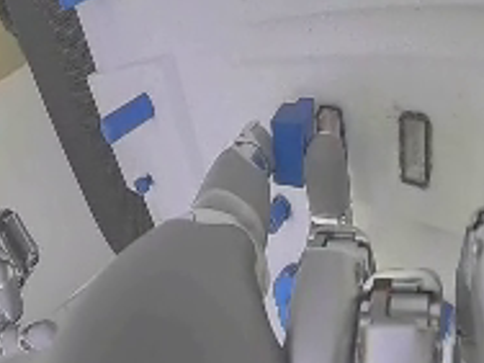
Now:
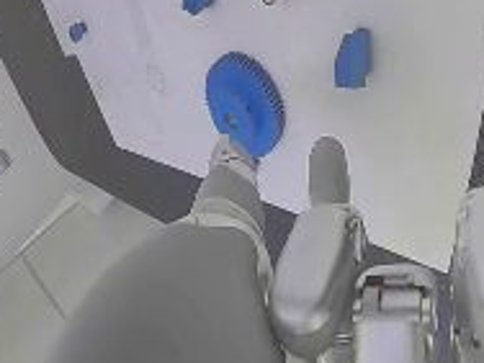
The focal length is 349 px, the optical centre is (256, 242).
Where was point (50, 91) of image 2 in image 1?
[110, 201]
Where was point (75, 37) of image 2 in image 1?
[141, 188]
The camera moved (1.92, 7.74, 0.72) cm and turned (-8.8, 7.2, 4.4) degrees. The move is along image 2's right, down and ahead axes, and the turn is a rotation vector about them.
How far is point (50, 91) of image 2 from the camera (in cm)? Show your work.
Same point in image 1: (110, 201)
Lens distortion: too large to triangulate
Estimated depth ≈ 45.8 cm
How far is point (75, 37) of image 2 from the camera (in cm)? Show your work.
Same point in image 1: (141, 188)
Lens distortion: too large to triangulate
Estimated depth ≈ 26.9 cm
